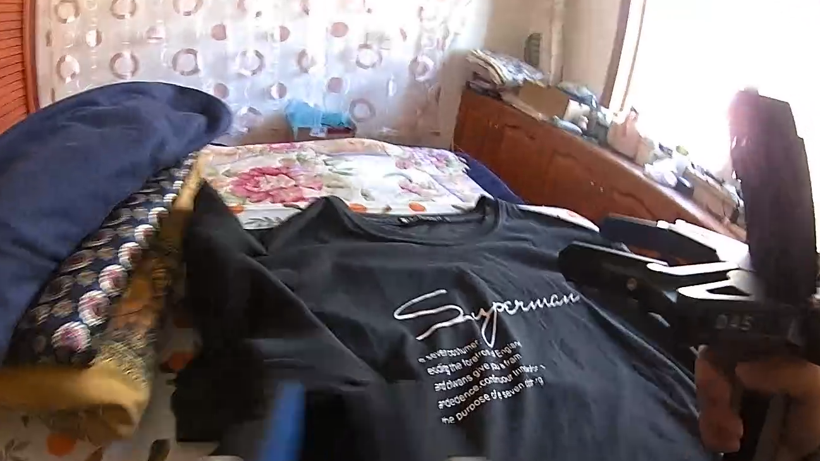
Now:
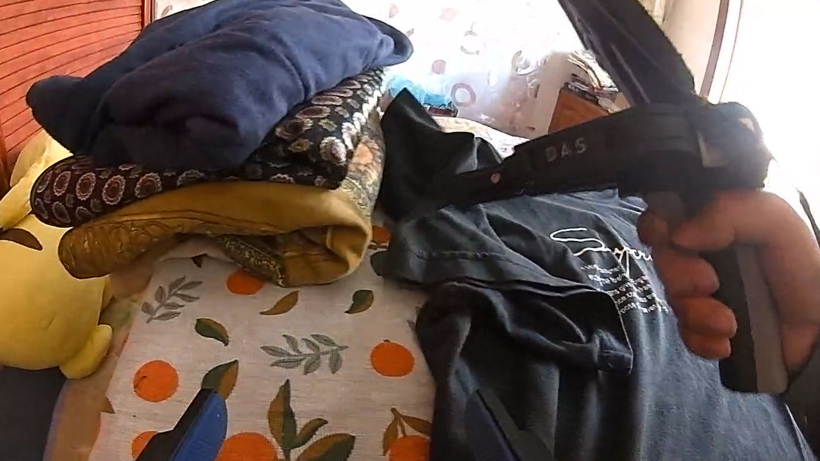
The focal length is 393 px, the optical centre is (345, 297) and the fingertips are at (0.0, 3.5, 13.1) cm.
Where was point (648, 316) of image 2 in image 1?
[511, 402]
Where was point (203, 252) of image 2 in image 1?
[23, 414]
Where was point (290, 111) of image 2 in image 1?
[38, 291]
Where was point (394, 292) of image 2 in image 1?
[185, 442]
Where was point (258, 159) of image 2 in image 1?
[23, 345]
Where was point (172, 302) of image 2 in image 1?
out of view
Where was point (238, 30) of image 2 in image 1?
out of view
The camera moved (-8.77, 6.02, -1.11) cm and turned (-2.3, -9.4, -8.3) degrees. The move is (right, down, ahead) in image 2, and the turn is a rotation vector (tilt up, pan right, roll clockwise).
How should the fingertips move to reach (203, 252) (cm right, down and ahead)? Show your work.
In image 1: (23, 414)
Lens distortion: too large to triangulate
Estimated depth ~ 20.6 cm
Right of the camera ~ -7.8 cm
Down from the camera ~ -2.5 cm
Offset = (right, down, depth) - fingertips = (-7.8, -2.5, 20.6) - (0.0, 3.5, 13.1) = (-7.8, -6.0, 7.5) cm
Between the fingers? no
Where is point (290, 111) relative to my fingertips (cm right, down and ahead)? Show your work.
In image 1: (38, 291)
Lens distortion: too large to triangulate
Estimated depth ~ 17.3 cm
Right of the camera ~ -2.6 cm
Down from the camera ~ -8.9 cm
Offset = (right, down, depth) - fingertips = (-2.6, -8.9, 17.3) - (0.0, 3.5, 13.1) = (-2.6, -12.4, 4.2) cm
Between the fingers? no
